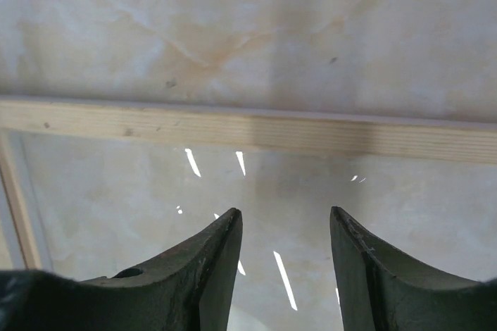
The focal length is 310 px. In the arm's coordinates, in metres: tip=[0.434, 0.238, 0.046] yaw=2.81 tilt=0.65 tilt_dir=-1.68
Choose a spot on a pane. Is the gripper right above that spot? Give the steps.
Pane: at (489, 221)
Where the gripper would land: (293, 197)
Offset right in the picture ≈ 0.104 m
Offset up in the picture ≈ -0.008 m
Picture right, in the arm's axes = (cos(yaw), sin(yaw)) = (cos(2.81), sin(2.81)) = (-0.946, 0.326)
Picture up, in the arm's axes = (-sin(yaw), cos(yaw)) = (-0.326, -0.946)
Move = offset right × picture right + offset up × picture up = 0.104 × (-0.946, 0.326) + (-0.008) × (-0.326, -0.946) = (-0.096, 0.041) m
Target = tip + move = (0.434, 0.238) + (-0.096, 0.041) = (0.338, 0.279) m
Distance to move = √((-0.096)² + 0.041²) = 0.104 m
Lined up (within 0.02 m)? 0.104 ≥ 0.02, so no
